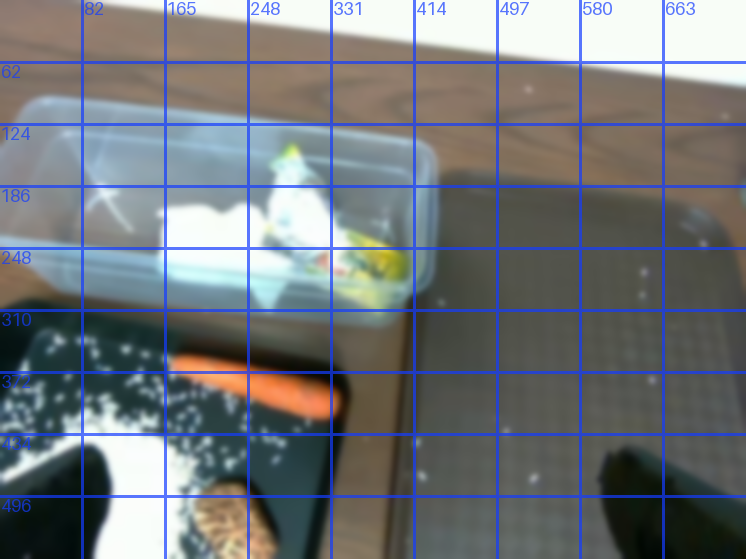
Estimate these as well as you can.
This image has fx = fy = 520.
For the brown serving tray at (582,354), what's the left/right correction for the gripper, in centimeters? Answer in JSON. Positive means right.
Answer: {"right_cm": 18.9}
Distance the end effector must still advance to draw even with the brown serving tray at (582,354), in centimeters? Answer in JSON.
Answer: {"estimate_cm": 30.5}
